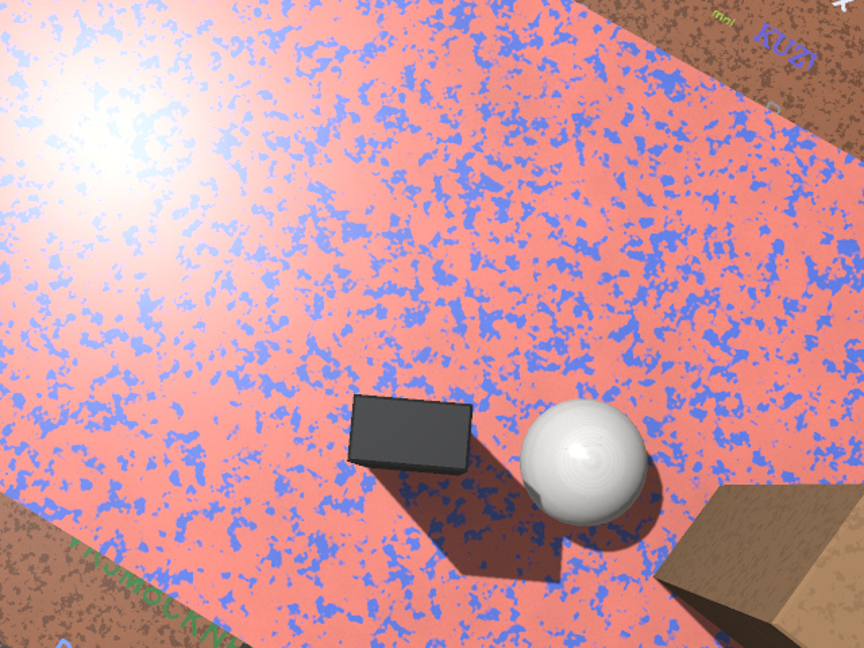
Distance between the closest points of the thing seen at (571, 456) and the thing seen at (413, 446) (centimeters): 1.8
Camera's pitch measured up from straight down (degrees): 8
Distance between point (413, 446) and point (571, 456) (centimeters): 7.1
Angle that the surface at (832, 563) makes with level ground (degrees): 0
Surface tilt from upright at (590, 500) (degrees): 53
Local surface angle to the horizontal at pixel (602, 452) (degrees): 12
